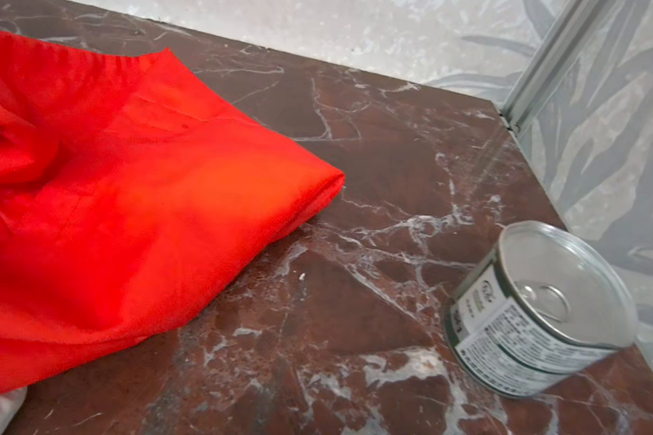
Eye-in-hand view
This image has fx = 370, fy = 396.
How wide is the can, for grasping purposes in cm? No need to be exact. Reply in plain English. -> It measures about 9 centimetres.
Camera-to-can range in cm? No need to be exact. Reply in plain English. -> 17 centimetres or so.
